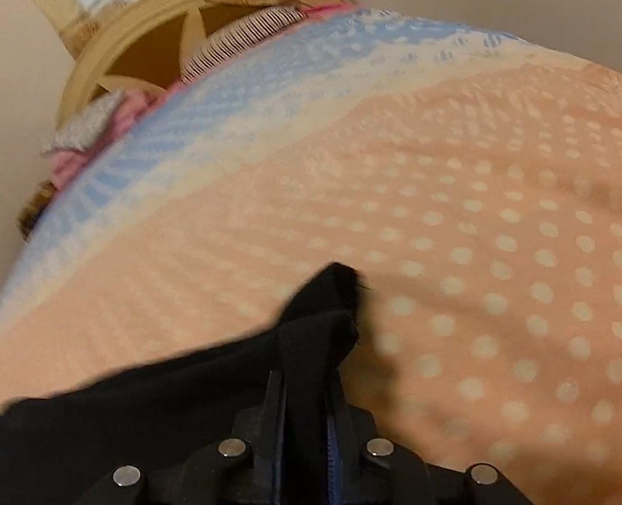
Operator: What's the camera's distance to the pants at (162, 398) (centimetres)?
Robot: About 17.6 centimetres.
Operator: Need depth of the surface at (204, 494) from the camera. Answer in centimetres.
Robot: About 5.3 centimetres.
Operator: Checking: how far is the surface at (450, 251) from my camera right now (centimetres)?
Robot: About 16.4 centimetres.
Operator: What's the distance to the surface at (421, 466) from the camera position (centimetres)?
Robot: About 6.4 centimetres.
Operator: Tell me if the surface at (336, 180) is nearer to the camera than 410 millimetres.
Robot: Yep.
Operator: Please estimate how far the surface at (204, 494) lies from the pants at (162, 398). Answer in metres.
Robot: About 0.144 metres.
